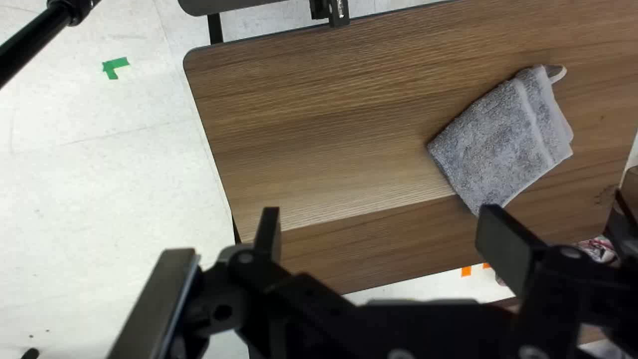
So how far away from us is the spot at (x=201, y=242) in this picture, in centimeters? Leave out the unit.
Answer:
142.3
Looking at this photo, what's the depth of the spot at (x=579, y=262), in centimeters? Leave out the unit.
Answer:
11.1
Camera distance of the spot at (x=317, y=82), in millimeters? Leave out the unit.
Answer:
453
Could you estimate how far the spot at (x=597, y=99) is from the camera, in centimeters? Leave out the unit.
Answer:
52.7
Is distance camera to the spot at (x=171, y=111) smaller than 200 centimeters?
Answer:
Yes.
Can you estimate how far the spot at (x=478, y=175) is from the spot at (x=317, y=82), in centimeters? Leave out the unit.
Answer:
28.1
